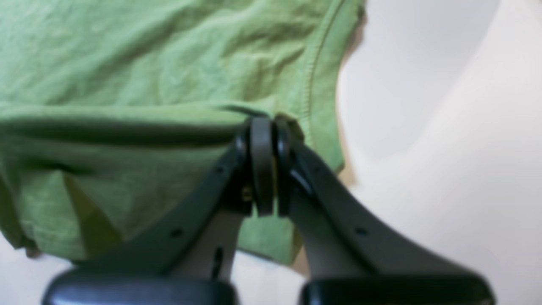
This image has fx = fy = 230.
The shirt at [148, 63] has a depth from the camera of 17 centimetres.
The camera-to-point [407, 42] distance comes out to 20 centimetres.
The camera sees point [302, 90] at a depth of 18 centimetres.
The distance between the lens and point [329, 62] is 18 centimetres.
